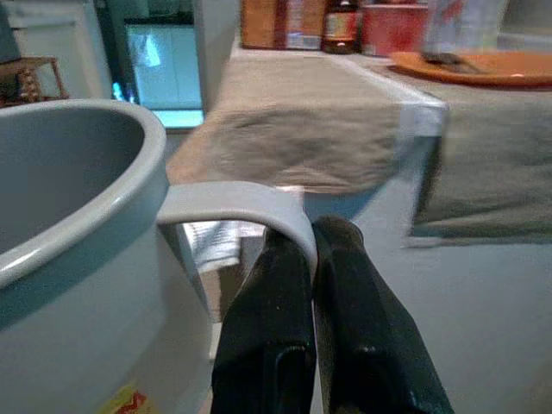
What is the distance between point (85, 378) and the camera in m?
0.08

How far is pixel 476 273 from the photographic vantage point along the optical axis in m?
0.49

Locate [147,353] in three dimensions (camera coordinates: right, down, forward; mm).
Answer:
(-36, 40, 95)

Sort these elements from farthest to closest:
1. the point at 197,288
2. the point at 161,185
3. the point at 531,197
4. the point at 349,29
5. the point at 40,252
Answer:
1. the point at 349,29
2. the point at 531,197
3. the point at 197,288
4. the point at 161,185
5. the point at 40,252

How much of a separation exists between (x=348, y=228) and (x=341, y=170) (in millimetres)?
265

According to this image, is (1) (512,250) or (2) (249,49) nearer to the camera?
(1) (512,250)

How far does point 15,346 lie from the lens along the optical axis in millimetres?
67

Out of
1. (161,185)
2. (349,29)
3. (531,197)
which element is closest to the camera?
(161,185)

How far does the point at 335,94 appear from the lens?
14.59 inches

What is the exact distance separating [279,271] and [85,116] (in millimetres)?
83

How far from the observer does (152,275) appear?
87mm

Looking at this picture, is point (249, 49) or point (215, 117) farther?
point (249, 49)

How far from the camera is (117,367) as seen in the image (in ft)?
0.29

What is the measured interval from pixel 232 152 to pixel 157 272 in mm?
242

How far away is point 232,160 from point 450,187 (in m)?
0.23

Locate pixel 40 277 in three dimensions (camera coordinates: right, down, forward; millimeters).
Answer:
(-43, 13, 62)

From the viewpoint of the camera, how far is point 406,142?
1.139 ft

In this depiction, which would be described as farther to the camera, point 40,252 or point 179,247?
point 179,247

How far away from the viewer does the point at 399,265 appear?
461 millimetres

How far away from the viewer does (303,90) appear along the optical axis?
0.38m

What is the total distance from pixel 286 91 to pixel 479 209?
0.844 feet

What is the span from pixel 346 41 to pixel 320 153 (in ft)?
1.32

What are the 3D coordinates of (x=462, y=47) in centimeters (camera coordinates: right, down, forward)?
(33.2, -29.0, 63.9)
